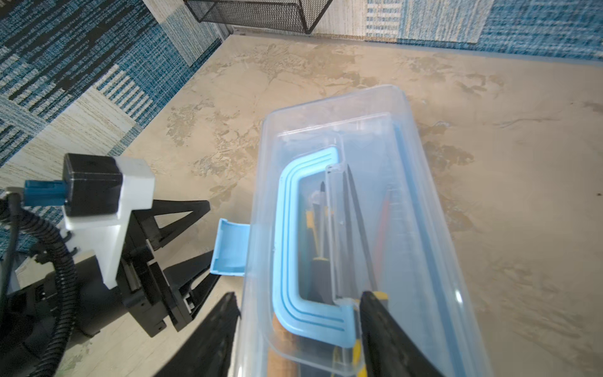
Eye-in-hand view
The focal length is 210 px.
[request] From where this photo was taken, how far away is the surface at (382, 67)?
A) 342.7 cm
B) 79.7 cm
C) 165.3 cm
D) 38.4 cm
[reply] D)
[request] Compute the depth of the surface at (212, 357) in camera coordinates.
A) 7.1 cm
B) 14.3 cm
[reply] A)
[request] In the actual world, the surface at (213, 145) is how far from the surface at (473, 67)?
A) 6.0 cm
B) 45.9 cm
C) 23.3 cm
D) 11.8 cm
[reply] B)
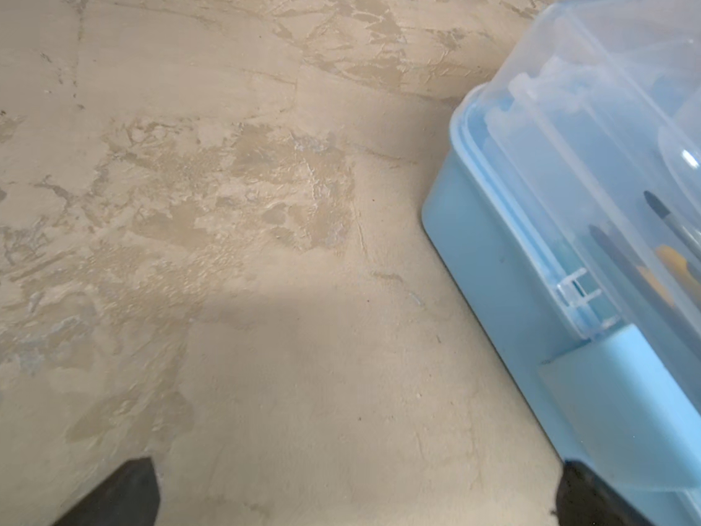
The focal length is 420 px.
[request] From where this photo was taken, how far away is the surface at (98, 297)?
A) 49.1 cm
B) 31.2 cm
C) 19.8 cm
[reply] C)
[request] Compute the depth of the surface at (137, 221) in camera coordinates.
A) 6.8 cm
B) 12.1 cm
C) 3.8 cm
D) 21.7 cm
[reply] D)
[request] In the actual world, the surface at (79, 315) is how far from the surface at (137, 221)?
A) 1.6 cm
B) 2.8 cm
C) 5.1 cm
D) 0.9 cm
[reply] C)
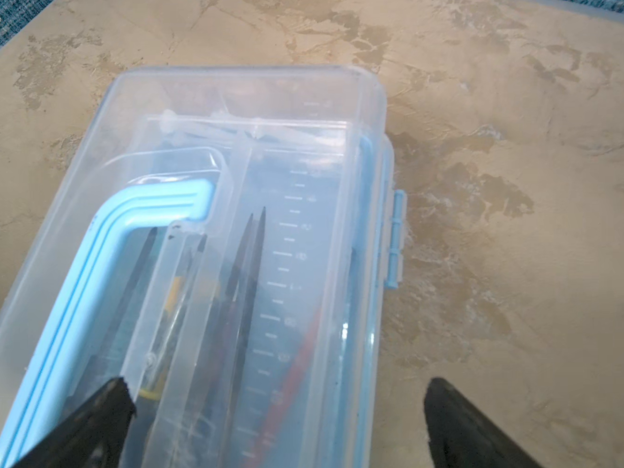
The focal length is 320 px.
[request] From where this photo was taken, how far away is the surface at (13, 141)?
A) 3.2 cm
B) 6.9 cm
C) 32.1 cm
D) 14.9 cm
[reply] C)
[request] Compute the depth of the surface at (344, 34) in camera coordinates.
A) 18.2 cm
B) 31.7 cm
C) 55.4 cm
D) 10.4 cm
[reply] B)
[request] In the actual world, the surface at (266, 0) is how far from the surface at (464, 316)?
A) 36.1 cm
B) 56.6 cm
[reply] A)
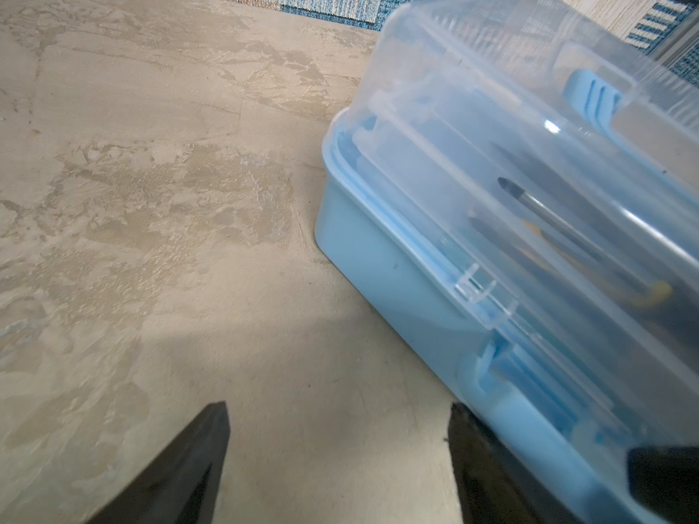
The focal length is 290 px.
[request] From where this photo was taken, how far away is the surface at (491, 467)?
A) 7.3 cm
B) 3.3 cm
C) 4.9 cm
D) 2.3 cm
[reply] A)
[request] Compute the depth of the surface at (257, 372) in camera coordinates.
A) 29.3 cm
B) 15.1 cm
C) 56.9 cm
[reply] B)
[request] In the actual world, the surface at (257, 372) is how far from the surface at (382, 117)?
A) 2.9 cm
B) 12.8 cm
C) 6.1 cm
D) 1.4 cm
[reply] B)
